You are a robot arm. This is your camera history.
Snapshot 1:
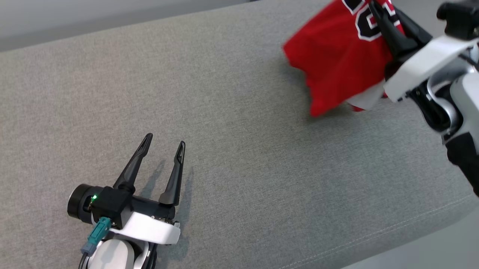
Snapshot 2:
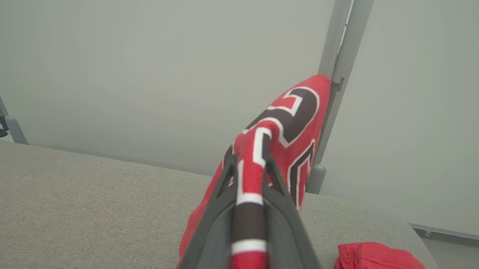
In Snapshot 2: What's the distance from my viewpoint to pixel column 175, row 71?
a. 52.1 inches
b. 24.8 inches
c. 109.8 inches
b

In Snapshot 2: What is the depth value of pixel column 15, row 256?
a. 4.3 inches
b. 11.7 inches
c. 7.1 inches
b

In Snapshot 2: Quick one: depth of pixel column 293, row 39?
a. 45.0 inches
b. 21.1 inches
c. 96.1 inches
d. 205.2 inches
b

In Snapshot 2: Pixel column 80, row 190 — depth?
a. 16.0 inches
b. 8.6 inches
a

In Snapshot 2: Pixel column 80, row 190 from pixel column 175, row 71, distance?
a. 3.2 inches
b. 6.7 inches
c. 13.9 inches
c

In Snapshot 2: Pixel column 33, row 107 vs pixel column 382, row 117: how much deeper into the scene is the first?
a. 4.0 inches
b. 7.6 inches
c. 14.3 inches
b

